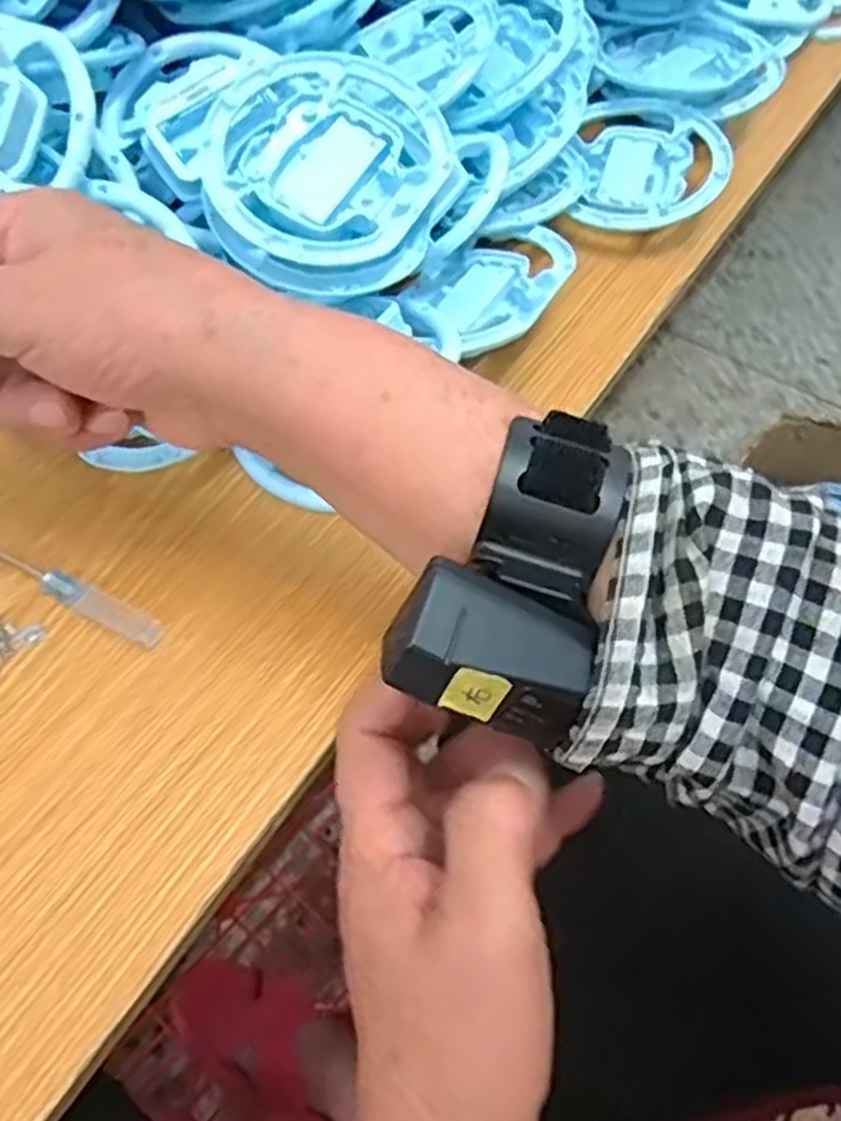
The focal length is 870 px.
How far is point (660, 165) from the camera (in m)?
0.470
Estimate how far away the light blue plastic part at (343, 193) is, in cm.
37.7
